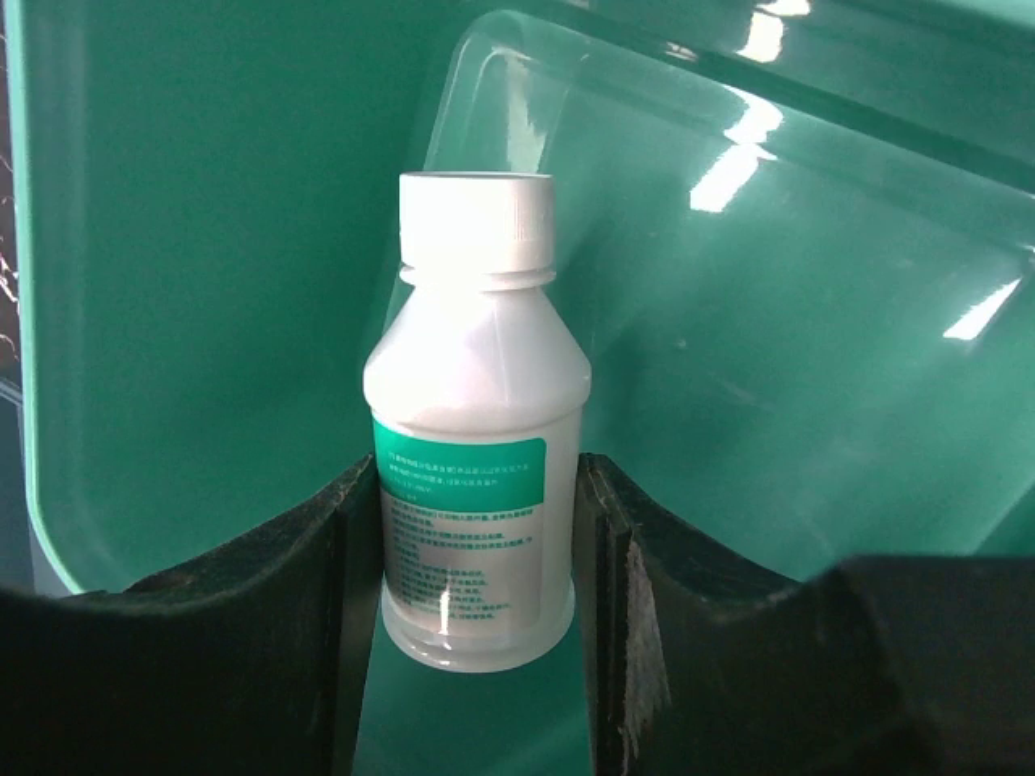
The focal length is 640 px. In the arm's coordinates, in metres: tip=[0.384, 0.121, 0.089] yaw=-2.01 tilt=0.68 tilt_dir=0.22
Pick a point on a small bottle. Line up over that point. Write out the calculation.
Small bottle: pixel (476, 379)
Going straight down, the gripper lands at: (484, 465)
Gap right in the image ~ 0.013 m
Gap up in the image ~ 0.031 m
Image right, in the arm's axes = (cos(yaw), sin(yaw)) = (cos(-2.01), sin(-2.01)) = (-0.425, -0.905)
Image up, in the arm's axes = (-sin(yaw), cos(yaw)) = (0.905, -0.425)
Move = gap right * image right + gap up * image up = 0.013 * (-0.425, -0.905) + 0.031 * (0.905, -0.425) = (0.023, -0.025) m
New position = tip + move = (0.384, 0.121) + (0.023, -0.025) = (0.407, 0.096) m
Length of the move = sqrt(0.023**2 + (-0.025)**2) = 0.034 m
Lined up before moving (within 0.02 m)? 0.034 >= 0.02, so no
